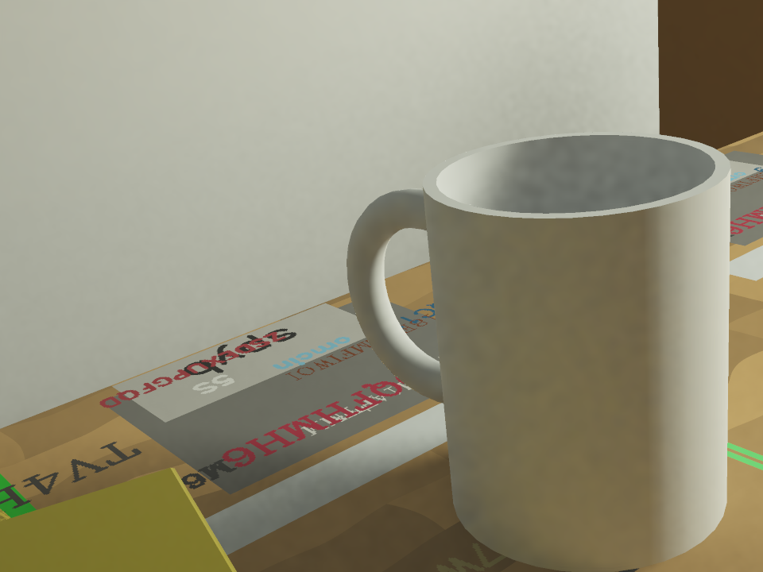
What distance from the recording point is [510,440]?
0.229 metres

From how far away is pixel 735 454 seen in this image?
0.271 metres

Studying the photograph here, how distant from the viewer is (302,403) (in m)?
0.323

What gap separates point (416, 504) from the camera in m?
0.266

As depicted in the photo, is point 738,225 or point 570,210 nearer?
point 570,210

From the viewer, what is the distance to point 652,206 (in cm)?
20.5

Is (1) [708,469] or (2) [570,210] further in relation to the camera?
(2) [570,210]

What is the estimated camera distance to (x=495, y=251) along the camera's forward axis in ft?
0.700

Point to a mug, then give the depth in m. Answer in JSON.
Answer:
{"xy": [570, 340], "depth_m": 0.214}

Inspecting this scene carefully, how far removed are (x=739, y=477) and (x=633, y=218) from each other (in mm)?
92

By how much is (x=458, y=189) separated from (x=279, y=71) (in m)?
0.350

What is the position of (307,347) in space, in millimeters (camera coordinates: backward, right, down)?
(-361, -25, 21)

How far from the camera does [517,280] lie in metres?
0.213

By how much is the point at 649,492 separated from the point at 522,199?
7.9 cm

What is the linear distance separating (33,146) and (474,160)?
315mm

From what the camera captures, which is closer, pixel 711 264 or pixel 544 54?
pixel 711 264

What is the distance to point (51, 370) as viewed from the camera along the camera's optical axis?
0.539 metres

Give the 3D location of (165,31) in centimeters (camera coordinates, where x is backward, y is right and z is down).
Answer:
(-53.6, -10.8, -12.7)
